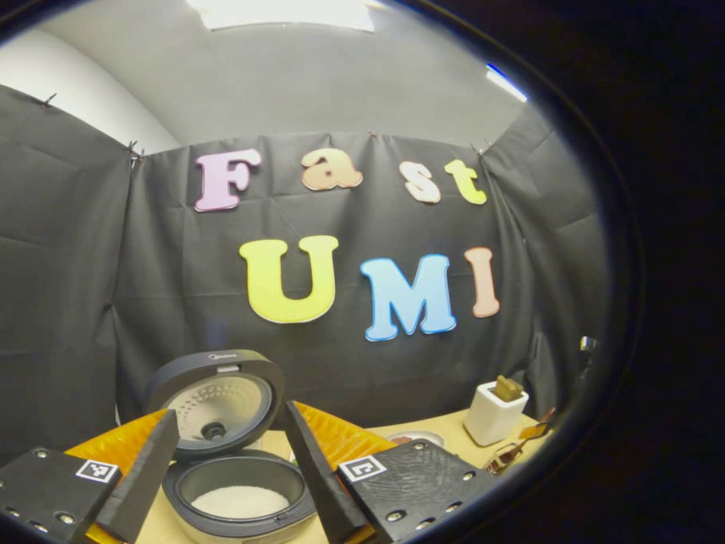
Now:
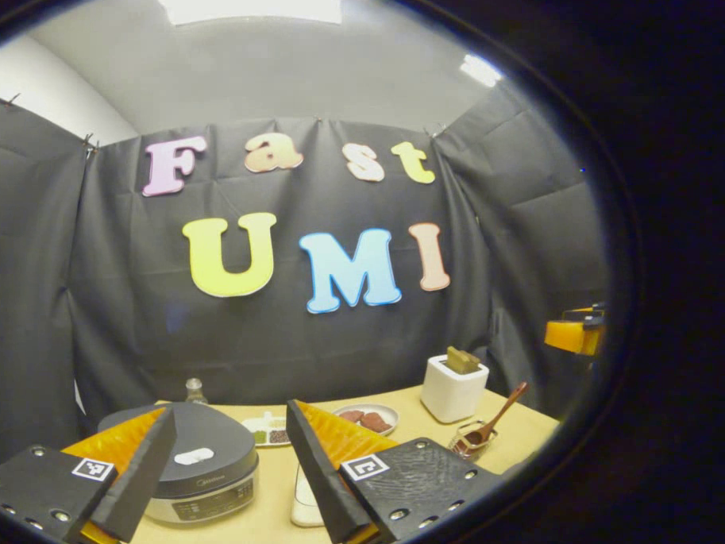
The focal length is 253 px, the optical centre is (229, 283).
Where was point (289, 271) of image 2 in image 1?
[350, 297]
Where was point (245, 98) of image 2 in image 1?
[287, 109]
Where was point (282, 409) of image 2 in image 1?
hidden
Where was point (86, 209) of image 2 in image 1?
[133, 222]
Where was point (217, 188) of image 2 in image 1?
[275, 206]
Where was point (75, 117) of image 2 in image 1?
[115, 124]
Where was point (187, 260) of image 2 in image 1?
[244, 283]
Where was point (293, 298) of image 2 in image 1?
[352, 325]
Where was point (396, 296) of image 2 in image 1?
[451, 324]
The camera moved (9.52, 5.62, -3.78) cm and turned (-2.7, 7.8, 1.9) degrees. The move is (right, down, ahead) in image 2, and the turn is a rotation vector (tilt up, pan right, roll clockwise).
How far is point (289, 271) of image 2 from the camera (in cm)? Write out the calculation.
Same point in image 1: (350, 297)
Lens distortion: too large to triangulate
Depth by eye: about 90.7 cm
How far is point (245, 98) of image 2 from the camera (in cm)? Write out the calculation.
Same point in image 1: (287, 109)
Lens distortion: too large to triangulate
Depth by eye: about 209.9 cm
